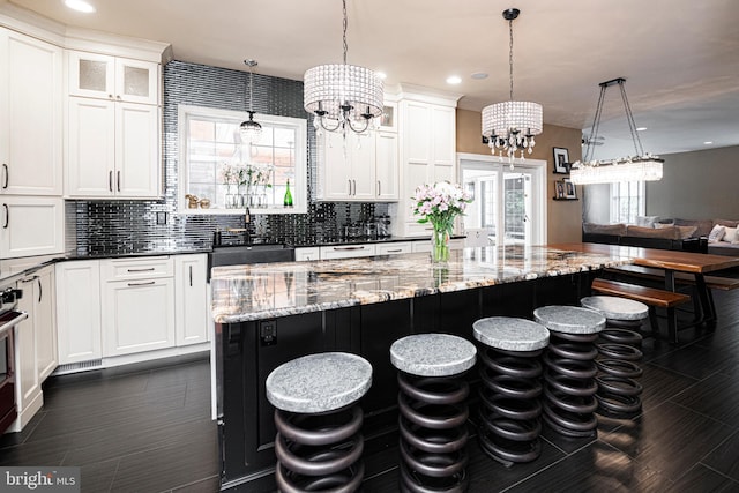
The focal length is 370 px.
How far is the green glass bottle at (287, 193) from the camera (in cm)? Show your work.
Endpoints: (288, 181), (287, 206)
Physical span ≈ 29.7 cm
Span in pixels = √((288 − 287)² + (206 − 181)²) = 25 px
Distance from the camera = focal length × physical span / span in pixels = 370 × 29.7 / 25 = 439.6 cm
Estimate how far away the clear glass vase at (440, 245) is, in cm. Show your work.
Endpoints: (440, 229), (439, 263)
Physical span ≈ 23.5 cm
Span in pixels = √((440 − 439)² + (263 − 229)²) = 34 px
Distance from the camera = focal length × physical span / span in pixels = 370 × 23.5 / 34 = 255.7 cm
